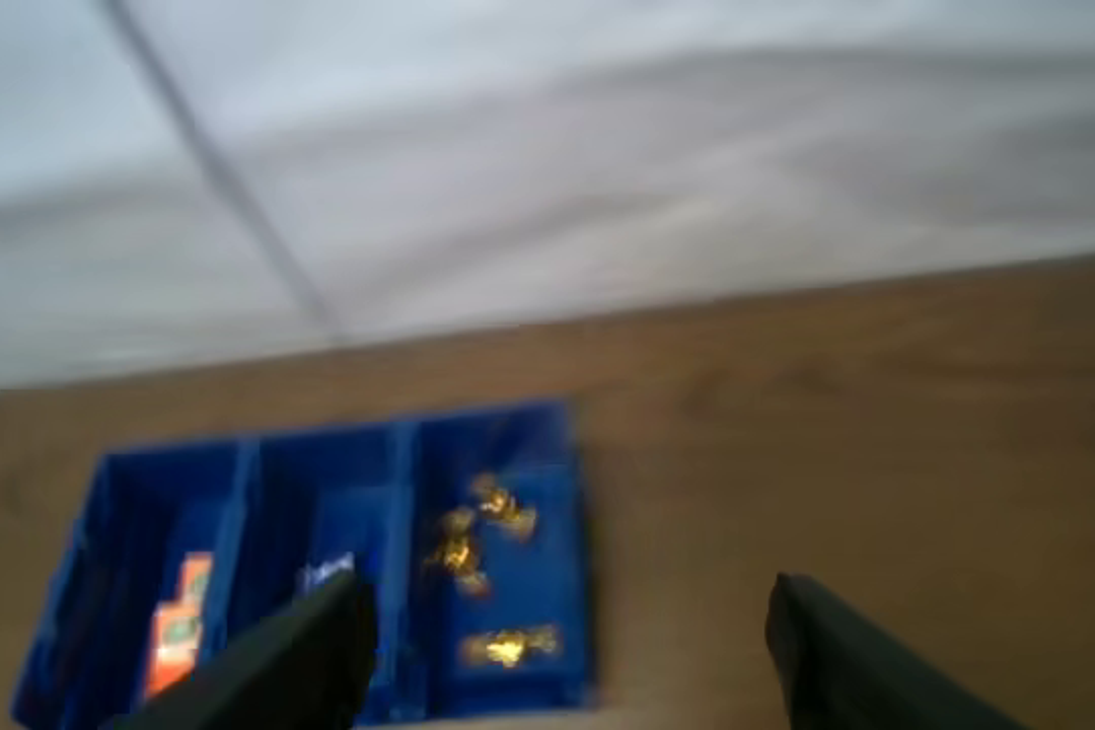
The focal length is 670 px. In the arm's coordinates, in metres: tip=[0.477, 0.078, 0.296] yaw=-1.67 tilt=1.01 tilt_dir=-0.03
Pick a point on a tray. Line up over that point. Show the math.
Tray: at (120, 497)
Where the gripper would land: (636, 700)
Gap right in the image: about -0.308 m
Gap up in the image: about 0.100 m
Image right, in the arm's axes = (cos(yaw), sin(yaw)) = (cos(-1.67), sin(-1.67)) = (-0.099, -0.995)
Image up, in the arm's axes = (-sin(yaw), cos(yaw)) = (0.995, -0.099)
Move = gap right * image right + gap up * image up = -0.308 * (-0.099, -0.995) + 0.100 * (0.995, -0.099) = (0.130, 0.297) m
New position = tip + move = (0.477, 0.078) + (0.130, 0.297) = (0.607, 0.375) m
Distance to move = sqrt(0.130^2 + 0.297^2) = 0.324 m
Lined up to begin with (within 0.02 m)? 0.324 >= 0.02, so no
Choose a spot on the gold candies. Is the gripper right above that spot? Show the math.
Gold candies: at (461, 552)
Where the gripper would land: (636, 700)
Gap right in the image: about -0.109 m
Gap up in the image: about 0.083 m
Image right, in the arm's axes = (cos(yaw), sin(yaw)) = (cos(-1.67), sin(-1.67)) = (-0.099, -0.995)
Image up, in the arm's axes = (-sin(yaw), cos(yaw)) = (0.995, -0.099)
Move = gap right * image right + gap up * image up = -0.109 * (-0.099, -0.995) + 0.083 * (0.995, -0.099) = (0.093, 0.100) m
New position = tip + move = (0.477, 0.078) + (0.093, 0.100) = (0.570, 0.178) m
Distance to move = sqrt(0.093^2 + 0.100^2) = 0.137 m
Lined up (within 0.02 m)? 0.137 >= 0.02, so no
